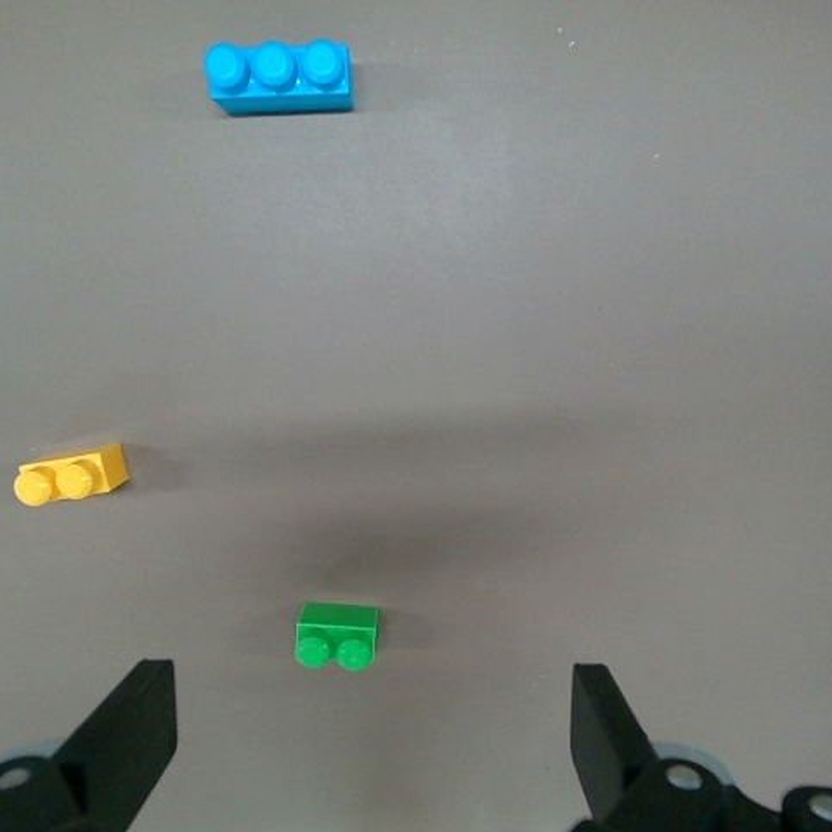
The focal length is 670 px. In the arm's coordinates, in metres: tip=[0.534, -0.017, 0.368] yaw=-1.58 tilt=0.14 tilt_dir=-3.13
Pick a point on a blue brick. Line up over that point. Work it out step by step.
Blue brick: at (273, 77)
Spot straight below the gripper: (404, 395)
Error right in the image ≈ -0.080 m
Error up in the image ≈ 0.222 m
Image right, in the arm's axes = (cos(yaw), sin(yaw)) = (cos(-1.58), sin(-1.58)) = (-0.009, -1.000)
Image up, in the arm's axes = (-sin(yaw), cos(yaw)) = (1.000, -0.009)
Move = error right · image right + error up · image up = -0.080 · (-0.009, -1.000) + 0.222 · (1.000, -0.009) = (0.223, 0.078) m
New position = tip + move = (0.534, -0.017) + (0.223, 0.078) = (0.757, 0.061) m
Distance to move = √(0.223² + 0.078²) = 0.236 m
Already lined up (within 0.02 m)? 0.236 ≥ 0.02, so no
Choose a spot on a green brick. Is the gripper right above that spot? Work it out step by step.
Green brick: at (331, 631)
Spot straight below the gripper: (404, 395)
Error right in the image ≈ -0.061 m
Error up in the image ≈ -0.180 m
Image right, in the arm's axes = (cos(yaw), sin(yaw)) = (cos(-1.58), sin(-1.58)) = (-0.009, -1.000)
Image up, in the arm's axes = (-sin(yaw), cos(yaw)) = (1.000, -0.009)
Move = error right · image right + error up · image up = -0.061 · (-0.009, -1.000) + (-0.180) · (1.000, -0.009) = (-0.179, 0.063) m
New position = tip + move = (0.534, -0.017) + (-0.179, 0.063) = (0.355, 0.046) m
Distance to move = √((-0.179)² + 0.063²) = 0.190 m
Lined up (within 0.02 m)? 0.190 ≥ 0.02, so no
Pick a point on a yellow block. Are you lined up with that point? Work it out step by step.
Yellow block: at (92, 472)
Spot straight below the gripper: (404, 395)
Error right in the image ≈ -0.232 m
Error up in the image ≈ -0.043 m
Image right, in the arm's axes = (cos(yaw), sin(yaw)) = (cos(-1.58), sin(-1.58)) = (-0.009, -1.000)
Image up, in the arm's axes = (-sin(yaw), cos(yaw)) = (1.000, -0.009)
Move = error right · image right + error up · image up = -0.232 · (-0.009, -1.000) + (-0.043) · (1.000, -0.009) = (-0.041, 0.232) m
New position = tip + move = (0.534, -0.017) + (-0.041, 0.232) = (0.493, 0.215) m
Distance to move = √((-0.041)² + 0.232²) = 0.236 m
Lined up (within 0.02 m)? 0.236 ≥ 0.02, so no
